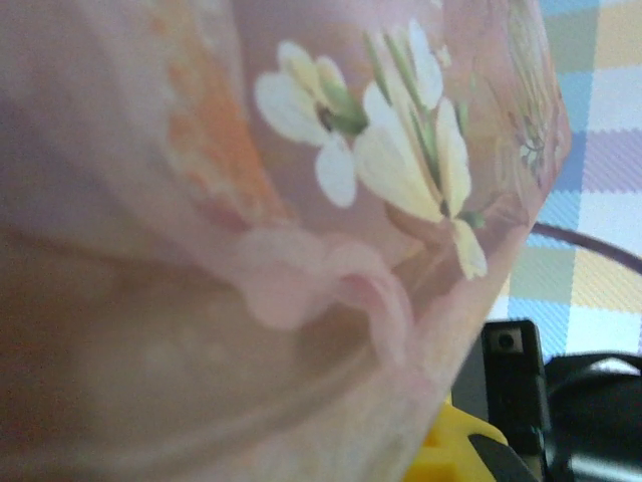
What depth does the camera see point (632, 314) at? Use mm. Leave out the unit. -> 571
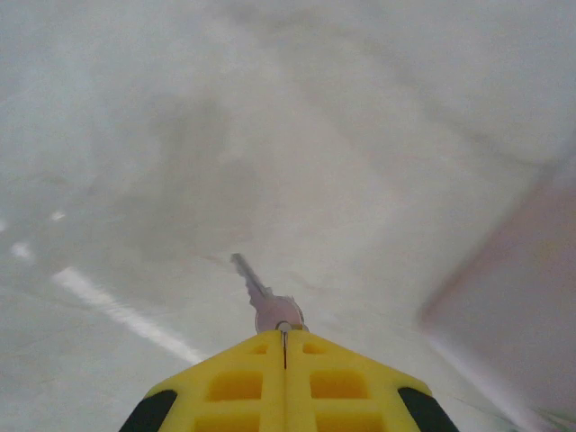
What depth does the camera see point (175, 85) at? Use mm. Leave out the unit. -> 142
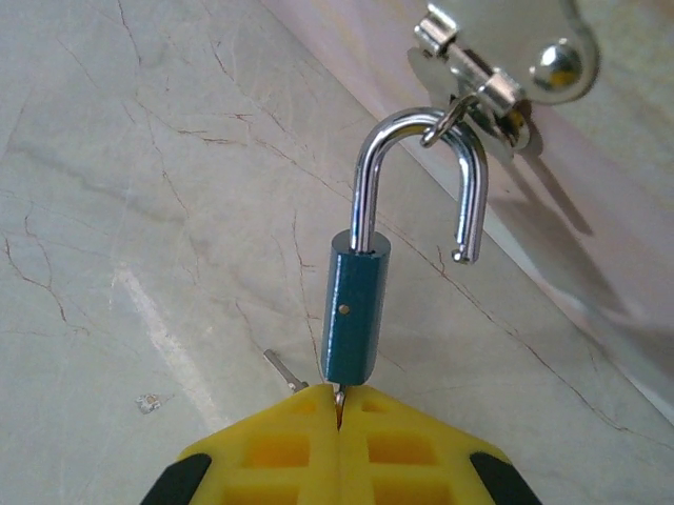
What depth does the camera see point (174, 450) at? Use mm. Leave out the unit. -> 119
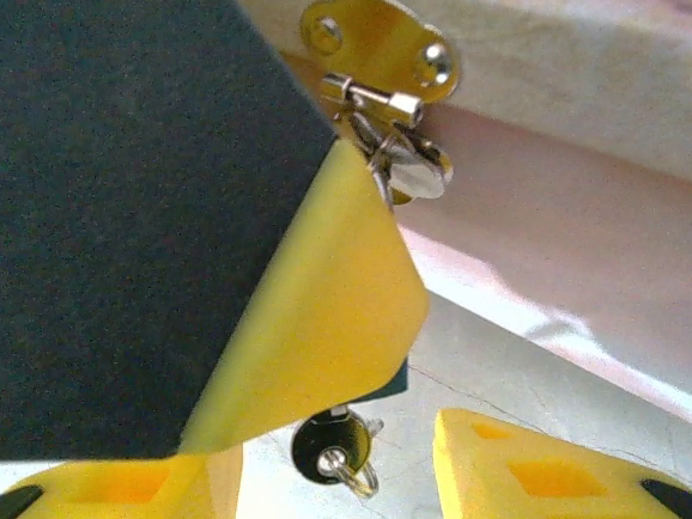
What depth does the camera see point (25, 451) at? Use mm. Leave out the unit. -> 40
